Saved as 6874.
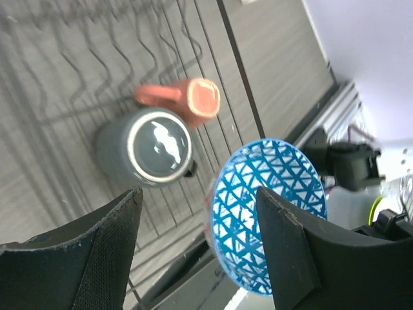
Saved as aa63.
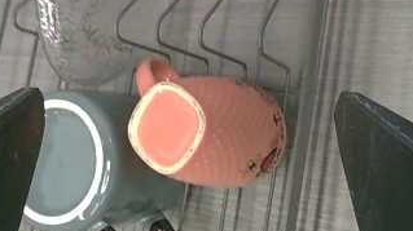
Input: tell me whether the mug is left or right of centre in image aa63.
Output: Left.
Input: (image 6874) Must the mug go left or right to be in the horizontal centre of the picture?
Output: Right.
